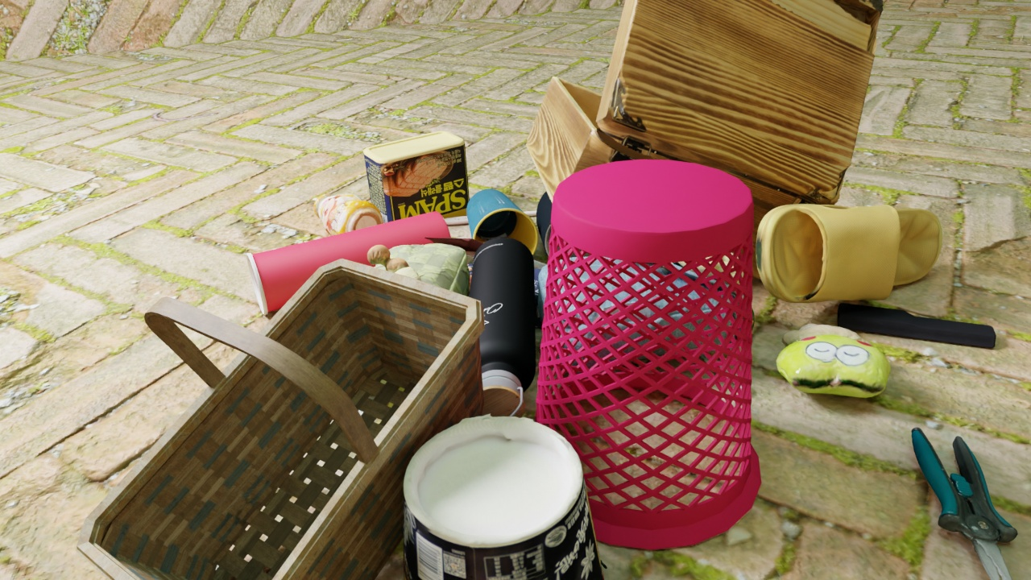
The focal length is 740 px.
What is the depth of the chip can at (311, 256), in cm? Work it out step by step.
Edges: (253, 281), (450, 235)
True size parallel to the image plane ≈ 23.0 cm
Size in pixels = sqrt((450 - 253)^2 + (281 - 235)^2) = 202 px
Depth = focal length * true size / size in pixels = 740 * 23.0 / 202 = 84.3 cm
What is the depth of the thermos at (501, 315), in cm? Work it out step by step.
Edges: (498, 236), (516, 414)
True size parallel to the image plane ≈ 15.5 cm
Size in pixels = sqrt((516 - 498)^2 + (414 - 236)^2) = 179 px
Depth = focal length * true size / size in pixels = 740 * 15.5 / 179 = 64.1 cm
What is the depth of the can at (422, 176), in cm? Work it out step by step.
Edges: (366, 174), (467, 174)
True size parallel to the image plane ≈ 13.7 cm
Size in pixels = 467 - 366 = 101 px
Depth = focal length * true size / size in pixels = 740 * 13.7 / 101 = 100.4 cm
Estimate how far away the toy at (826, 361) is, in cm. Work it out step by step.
Edges: (776, 358), (890, 369)
True size parallel to the image plane ≈ 10.2 cm
Size in pixels = sqrt((890 - 776)^2 + (369 - 358)^2) = 115 px
Depth = focal length * true size / size in pixels = 740 * 10.2 / 115 = 65.6 cm
